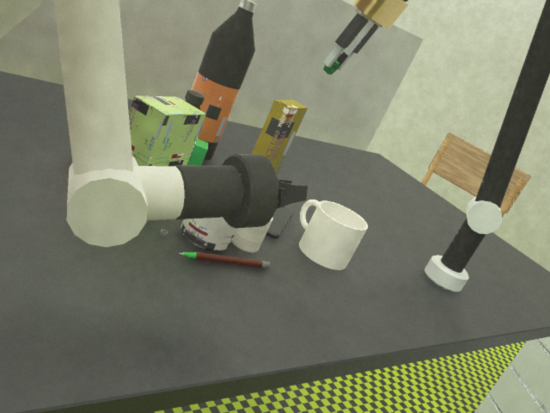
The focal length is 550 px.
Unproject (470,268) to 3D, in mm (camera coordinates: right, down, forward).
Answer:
(419, 134, 1180)

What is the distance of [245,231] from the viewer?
0.810 m

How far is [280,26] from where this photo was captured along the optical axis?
4.753 ft

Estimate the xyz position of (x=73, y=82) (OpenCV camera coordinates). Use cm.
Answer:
(-17.7, -10.9, 47.5)

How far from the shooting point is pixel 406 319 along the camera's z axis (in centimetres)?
84.1

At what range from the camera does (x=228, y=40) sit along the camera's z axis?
0.998 metres

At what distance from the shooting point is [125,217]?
0.505 metres

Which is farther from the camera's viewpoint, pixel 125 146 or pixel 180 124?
pixel 180 124

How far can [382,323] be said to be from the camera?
796 mm

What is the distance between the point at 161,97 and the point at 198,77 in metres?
0.261

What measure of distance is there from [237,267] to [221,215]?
0.640ft

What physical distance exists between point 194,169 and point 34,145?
0.402 m

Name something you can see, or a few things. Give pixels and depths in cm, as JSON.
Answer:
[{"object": "pen", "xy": [228, 260], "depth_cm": 75.8}, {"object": "mug", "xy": [330, 234], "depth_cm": 86.7}, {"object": "box", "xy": [279, 131], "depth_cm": 104.7}, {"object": "bottle", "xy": [224, 71], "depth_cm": 101.7}]

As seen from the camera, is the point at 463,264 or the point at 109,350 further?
the point at 463,264

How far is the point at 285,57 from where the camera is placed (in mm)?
1512

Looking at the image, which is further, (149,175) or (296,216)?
(296,216)

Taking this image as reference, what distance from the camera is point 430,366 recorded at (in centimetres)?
235.6

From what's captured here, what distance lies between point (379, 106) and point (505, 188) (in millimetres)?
923
